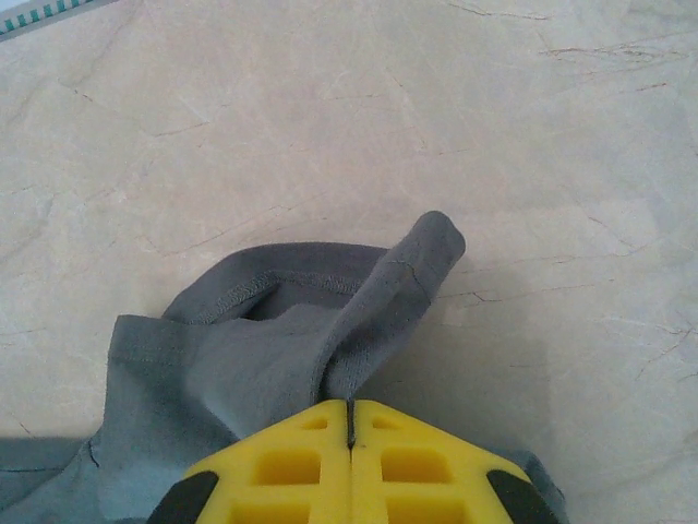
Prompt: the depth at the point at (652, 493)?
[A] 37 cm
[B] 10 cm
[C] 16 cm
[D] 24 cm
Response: [C]

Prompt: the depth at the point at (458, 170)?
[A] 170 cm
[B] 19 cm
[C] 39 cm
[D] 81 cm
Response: [B]

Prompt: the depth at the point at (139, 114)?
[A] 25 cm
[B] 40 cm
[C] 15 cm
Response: [A]

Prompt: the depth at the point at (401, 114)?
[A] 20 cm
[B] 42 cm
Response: [A]

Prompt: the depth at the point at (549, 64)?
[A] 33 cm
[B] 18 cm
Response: [B]

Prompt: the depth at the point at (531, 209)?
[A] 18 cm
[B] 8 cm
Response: [A]

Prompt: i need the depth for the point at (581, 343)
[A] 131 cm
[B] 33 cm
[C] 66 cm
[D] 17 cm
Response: [D]

